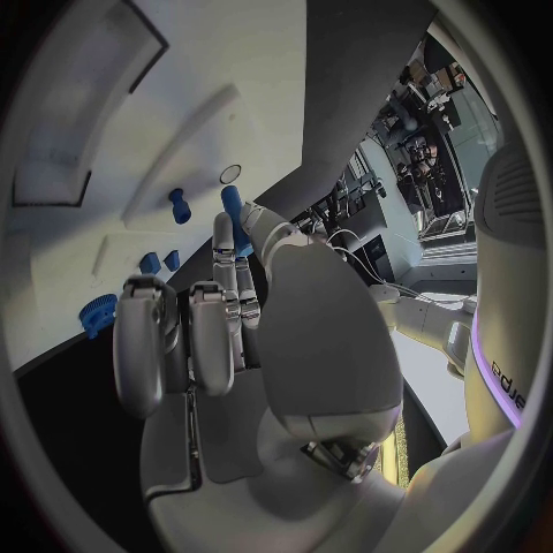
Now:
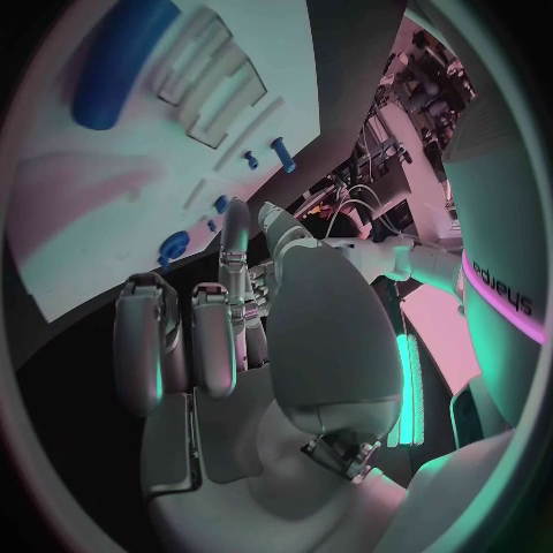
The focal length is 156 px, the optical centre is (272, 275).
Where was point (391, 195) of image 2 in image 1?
[367, 229]
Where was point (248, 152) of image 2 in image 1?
[175, 193]
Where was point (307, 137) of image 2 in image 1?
[282, 168]
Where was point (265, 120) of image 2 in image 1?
[199, 132]
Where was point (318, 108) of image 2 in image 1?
[302, 125]
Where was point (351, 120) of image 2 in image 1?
[341, 150]
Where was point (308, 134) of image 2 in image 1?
[284, 163]
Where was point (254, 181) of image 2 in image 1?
[202, 228]
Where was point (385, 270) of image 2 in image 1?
hidden
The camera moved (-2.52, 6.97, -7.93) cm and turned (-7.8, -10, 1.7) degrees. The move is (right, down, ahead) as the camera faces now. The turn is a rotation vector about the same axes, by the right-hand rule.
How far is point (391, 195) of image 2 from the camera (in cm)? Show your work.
In image 1: (367, 229)
Lens distortion: too large to triangulate
Estimated depth ≈ 108.4 cm
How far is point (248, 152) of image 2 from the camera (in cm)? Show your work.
In image 1: (175, 193)
Lens distortion: too large to triangulate
Estimated depth ≈ 18.2 cm
